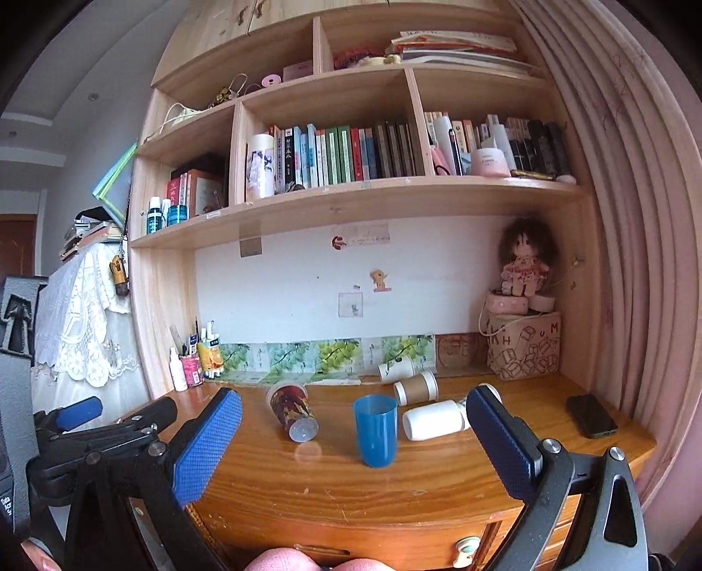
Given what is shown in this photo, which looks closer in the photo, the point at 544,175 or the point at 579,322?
the point at 544,175

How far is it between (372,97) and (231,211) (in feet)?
1.40

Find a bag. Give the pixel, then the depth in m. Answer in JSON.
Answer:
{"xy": [524, 349], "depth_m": 0.580}

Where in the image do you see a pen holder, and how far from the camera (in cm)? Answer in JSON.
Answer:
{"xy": [191, 369], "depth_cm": 71.6}

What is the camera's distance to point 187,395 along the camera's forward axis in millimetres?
644

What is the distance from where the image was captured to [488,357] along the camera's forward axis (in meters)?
0.72

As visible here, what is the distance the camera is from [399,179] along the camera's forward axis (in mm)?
432

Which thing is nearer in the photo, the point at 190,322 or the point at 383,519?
the point at 383,519

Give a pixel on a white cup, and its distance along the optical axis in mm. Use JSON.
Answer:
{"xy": [432, 421], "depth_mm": 406}

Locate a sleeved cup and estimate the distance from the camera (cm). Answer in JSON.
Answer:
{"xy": [416, 387], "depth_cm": 54.0}

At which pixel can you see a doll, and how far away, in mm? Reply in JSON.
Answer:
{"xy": [527, 263], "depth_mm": 594}

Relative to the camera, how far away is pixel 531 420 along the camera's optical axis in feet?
1.31

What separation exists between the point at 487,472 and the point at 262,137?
75.1 cm

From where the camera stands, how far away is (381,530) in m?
0.24

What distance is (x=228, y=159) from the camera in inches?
28.09

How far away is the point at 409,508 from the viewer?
0.27 metres

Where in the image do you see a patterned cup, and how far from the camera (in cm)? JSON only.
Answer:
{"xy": [291, 410], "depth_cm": 45.1}

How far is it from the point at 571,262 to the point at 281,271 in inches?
31.89

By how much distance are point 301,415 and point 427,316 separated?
46.2 centimetres

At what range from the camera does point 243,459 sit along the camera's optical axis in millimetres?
382

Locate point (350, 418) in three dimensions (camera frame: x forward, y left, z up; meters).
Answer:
(0.525, 0.009, -0.223)

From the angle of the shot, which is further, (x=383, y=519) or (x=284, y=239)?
(x=284, y=239)

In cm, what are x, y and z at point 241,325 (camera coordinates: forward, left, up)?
(83.9, 37.7, -5.1)
